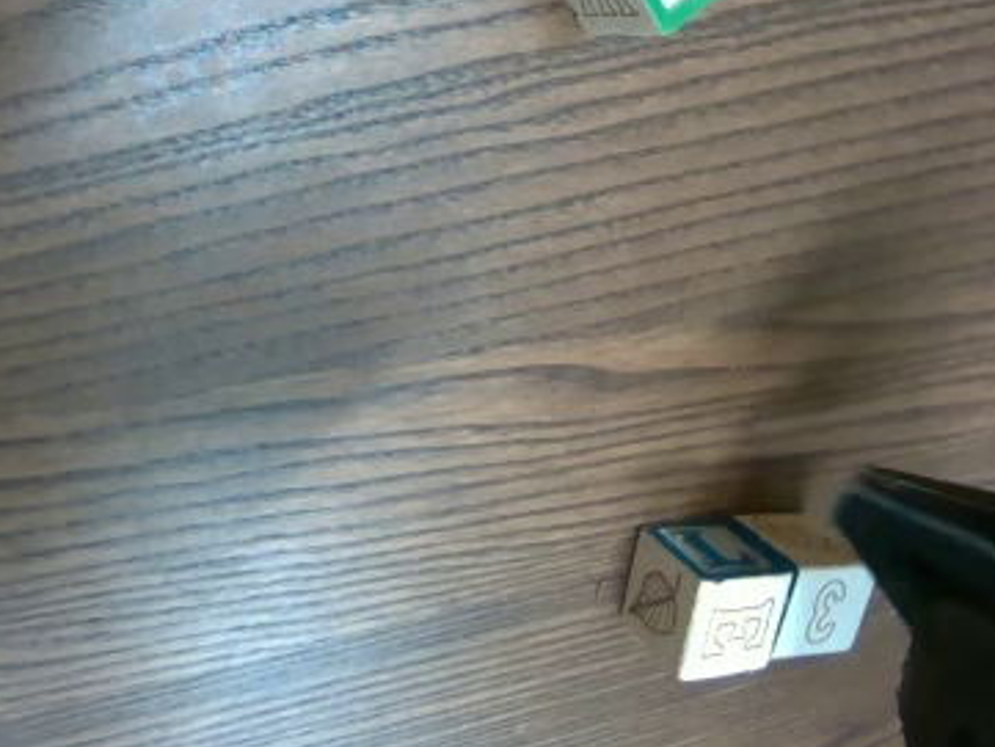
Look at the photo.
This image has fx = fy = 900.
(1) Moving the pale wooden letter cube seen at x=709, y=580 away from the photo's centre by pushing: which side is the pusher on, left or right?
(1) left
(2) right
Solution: (1)
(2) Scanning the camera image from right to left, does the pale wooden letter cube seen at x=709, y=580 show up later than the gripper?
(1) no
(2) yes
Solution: (1)
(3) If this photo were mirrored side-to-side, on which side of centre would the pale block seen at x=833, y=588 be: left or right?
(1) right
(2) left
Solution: (2)
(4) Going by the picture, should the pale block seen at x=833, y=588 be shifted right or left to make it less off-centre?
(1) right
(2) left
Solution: (2)
